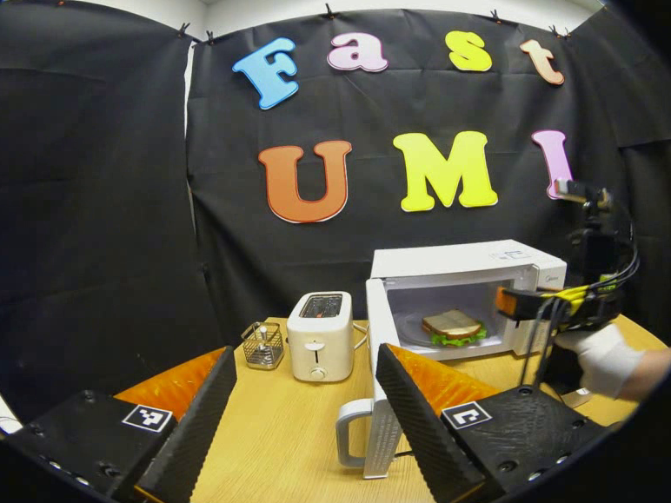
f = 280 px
Is the spot at (266, 360) nearer the camera than the spot at (291, 123), or is it the reverse? -> the spot at (266, 360)
What's the camera depth reading for the spot at (449, 387)? -> 9.8 centimetres
Quick check: how far is the spot at (449, 387) from the spot at (383, 108)? -> 97.3 centimetres
Could you estimate how far the spot at (383, 108) is from the camera? -> 83.4 centimetres
Depth to the spot at (150, 270), please. -> 71.3 centimetres
The spot at (251, 254) and the spot at (365, 214): distance? -> 41.4 centimetres
What's the depth to the spot at (365, 214)? -> 89.7 centimetres
